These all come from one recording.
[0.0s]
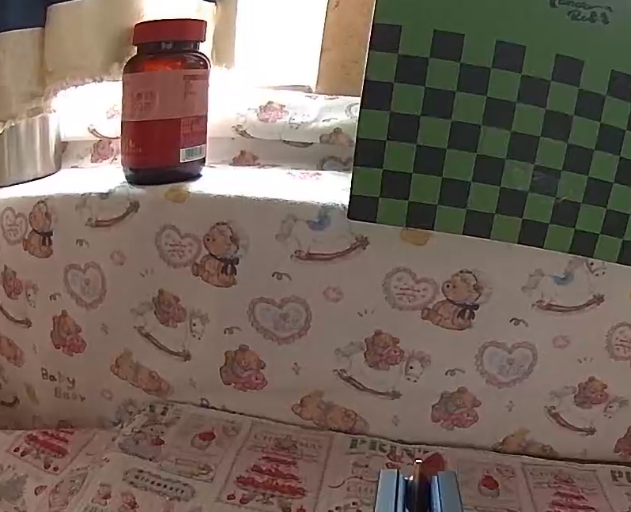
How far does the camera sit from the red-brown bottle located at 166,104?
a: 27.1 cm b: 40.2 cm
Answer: a
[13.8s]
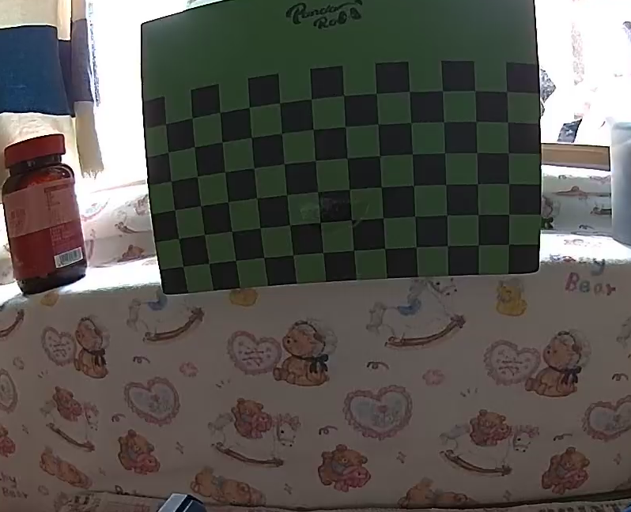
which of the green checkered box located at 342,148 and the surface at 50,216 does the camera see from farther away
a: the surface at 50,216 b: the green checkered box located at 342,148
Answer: a
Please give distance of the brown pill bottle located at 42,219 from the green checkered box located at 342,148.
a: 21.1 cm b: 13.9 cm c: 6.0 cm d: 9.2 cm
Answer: a
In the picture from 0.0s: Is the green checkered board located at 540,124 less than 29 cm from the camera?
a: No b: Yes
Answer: b
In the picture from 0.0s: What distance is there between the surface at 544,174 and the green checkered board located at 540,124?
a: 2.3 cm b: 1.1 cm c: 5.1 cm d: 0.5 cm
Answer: a
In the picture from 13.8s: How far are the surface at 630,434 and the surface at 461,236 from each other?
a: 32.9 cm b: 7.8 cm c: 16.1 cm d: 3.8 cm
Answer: c
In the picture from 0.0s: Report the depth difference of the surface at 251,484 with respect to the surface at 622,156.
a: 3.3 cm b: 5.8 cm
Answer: b
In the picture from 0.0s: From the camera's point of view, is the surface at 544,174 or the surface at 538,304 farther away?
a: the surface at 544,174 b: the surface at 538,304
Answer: b
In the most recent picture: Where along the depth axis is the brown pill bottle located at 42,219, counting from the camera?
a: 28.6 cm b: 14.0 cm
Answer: a
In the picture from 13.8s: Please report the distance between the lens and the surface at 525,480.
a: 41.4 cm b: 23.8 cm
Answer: b
